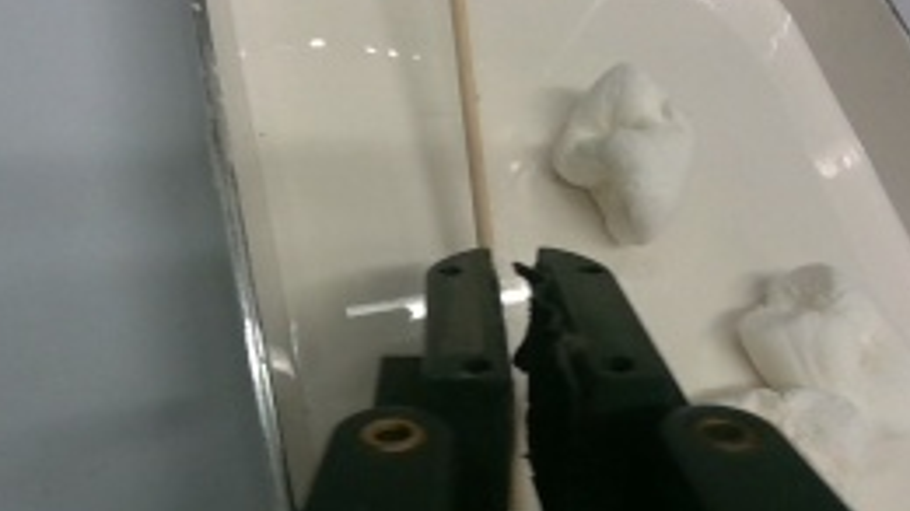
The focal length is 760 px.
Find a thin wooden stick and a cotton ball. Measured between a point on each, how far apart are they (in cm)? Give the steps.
Thin wooden stick: at (463, 57), depth ≈ 14.0 cm
Cotton ball: at (624, 148), depth ≈ 12.7 cm
Offset in the image plane ≈ 3.3 cm
Depth offset = 14.0 - 12.7 = 1.3 cm
Total distance = √(offset in the image plane² + depth offset²) = √(3.3² + 1.3²) = 3.5 cm
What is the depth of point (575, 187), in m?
0.137
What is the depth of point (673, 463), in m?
0.065
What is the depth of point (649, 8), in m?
0.166
